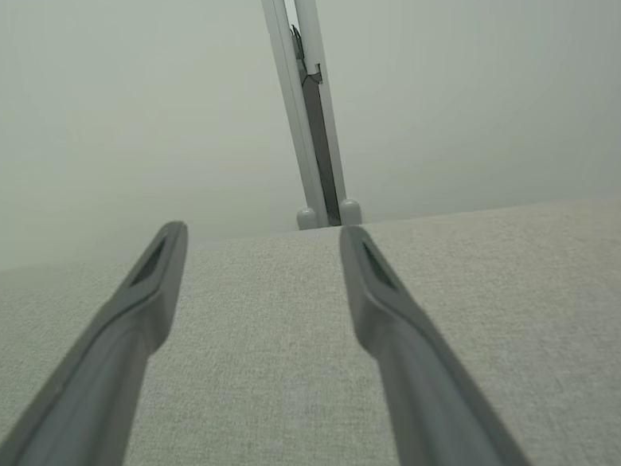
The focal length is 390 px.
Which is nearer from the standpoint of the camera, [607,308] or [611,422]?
[611,422]

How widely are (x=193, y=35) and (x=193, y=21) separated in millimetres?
21

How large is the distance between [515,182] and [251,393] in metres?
0.658

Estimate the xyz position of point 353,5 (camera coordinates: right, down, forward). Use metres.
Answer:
(0.068, -0.360, 0.604)

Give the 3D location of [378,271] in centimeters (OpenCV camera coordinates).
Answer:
(1.5, 0.9, 9.2)

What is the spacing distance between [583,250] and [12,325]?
526 mm

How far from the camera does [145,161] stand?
2.432 ft

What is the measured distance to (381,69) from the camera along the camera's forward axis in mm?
650

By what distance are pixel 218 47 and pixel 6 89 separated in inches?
17.44

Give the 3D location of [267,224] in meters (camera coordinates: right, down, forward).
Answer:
(-0.089, -0.019, 0.797)

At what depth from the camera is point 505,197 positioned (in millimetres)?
746

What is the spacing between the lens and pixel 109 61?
2.139 feet

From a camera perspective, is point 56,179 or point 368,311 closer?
point 368,311

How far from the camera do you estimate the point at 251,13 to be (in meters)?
0.610

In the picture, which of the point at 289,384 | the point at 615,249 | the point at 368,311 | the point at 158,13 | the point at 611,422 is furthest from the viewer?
the point at 158,13

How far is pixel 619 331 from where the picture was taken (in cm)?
24.6

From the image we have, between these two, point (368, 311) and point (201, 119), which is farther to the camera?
point (201, 119)

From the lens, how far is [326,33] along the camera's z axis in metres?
0.626

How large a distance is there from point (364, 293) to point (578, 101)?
0.741 metres

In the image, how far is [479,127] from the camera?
68.6 centimetres

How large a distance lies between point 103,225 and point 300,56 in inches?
21.75

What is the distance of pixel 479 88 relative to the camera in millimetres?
654

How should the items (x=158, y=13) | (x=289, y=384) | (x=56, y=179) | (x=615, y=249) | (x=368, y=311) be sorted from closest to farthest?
(x=368, y=311) → (x=289, y=384) → (x=615, y=249) → (x=158, y=13) → (x=56, y=179)
